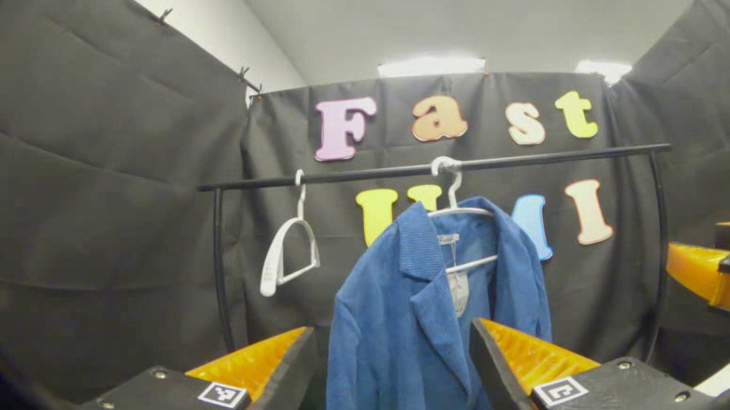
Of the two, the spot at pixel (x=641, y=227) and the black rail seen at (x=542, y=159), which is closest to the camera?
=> the black rail seen at (x=542, y=159)
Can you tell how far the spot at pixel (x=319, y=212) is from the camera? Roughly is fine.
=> 1.2 metres
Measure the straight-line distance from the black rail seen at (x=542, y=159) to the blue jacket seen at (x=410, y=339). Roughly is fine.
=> 0.4 metres
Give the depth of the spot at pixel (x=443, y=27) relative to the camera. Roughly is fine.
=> 2.3 metres
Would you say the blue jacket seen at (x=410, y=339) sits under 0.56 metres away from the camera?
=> yes
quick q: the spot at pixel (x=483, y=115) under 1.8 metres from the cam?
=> yes
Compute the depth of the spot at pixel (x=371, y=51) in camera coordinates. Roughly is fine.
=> 2.7 metres
